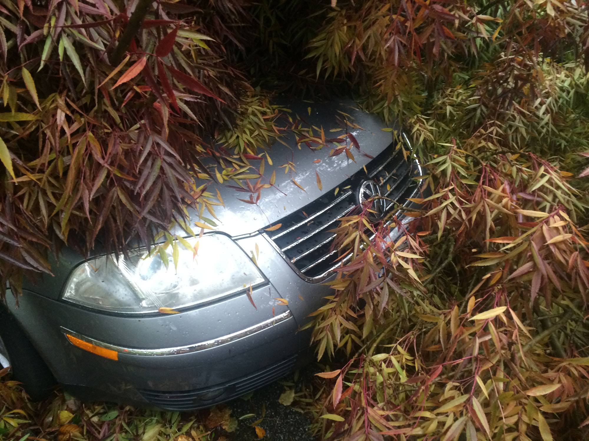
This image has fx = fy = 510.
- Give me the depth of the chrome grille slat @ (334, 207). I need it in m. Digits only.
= 1.49
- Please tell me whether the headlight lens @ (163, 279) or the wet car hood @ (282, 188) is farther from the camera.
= wet car hood
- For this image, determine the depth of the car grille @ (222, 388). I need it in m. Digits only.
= 1.31
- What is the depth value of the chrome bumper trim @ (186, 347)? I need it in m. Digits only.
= 1.22
